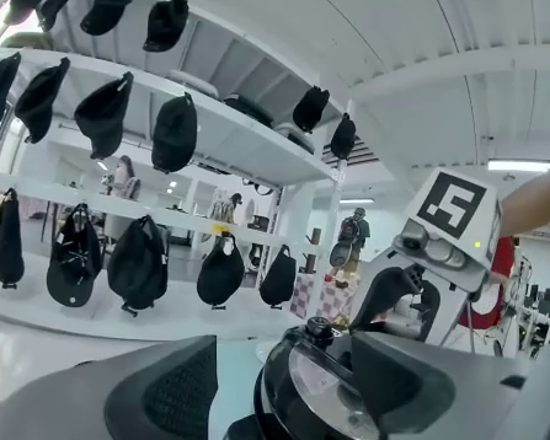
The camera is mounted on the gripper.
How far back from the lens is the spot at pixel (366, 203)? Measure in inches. 179.6in
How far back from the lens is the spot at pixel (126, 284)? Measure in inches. 16.3in
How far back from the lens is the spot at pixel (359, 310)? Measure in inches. 7.2in
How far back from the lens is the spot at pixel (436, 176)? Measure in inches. 5.8in
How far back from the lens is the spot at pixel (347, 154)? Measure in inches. 39.3in
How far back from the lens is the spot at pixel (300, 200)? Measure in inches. 57.1in
